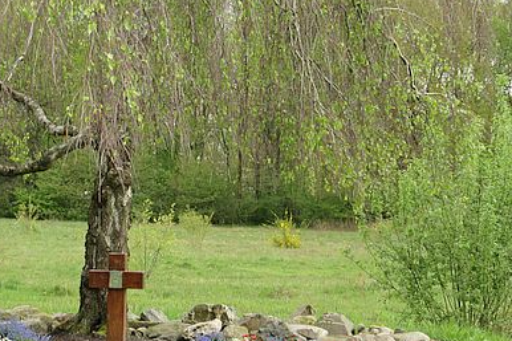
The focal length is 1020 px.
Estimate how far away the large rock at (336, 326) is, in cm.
901.6
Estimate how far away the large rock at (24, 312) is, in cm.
987.5
